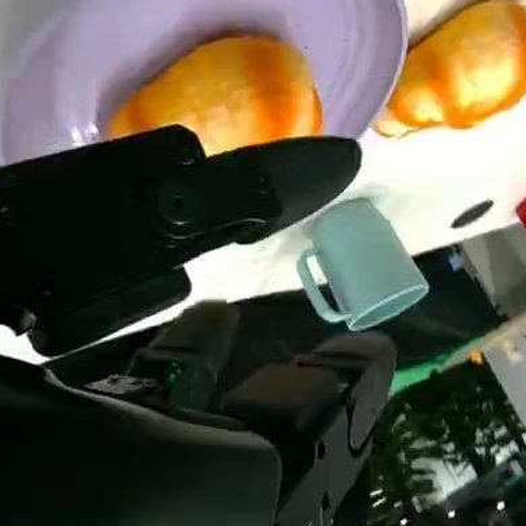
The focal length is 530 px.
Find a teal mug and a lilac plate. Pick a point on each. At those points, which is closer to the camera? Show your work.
Teal mug: pixel (362, 269), depth ≈ 43.3 cm
Lilac plate: pixel (77, 73), depth ≈ 21.4 cm
Depths: 21.4 < 43.3
Closer to the camera: lilac plate
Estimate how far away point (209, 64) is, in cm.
21.9
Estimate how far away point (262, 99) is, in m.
0.22
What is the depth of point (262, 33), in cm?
23.7
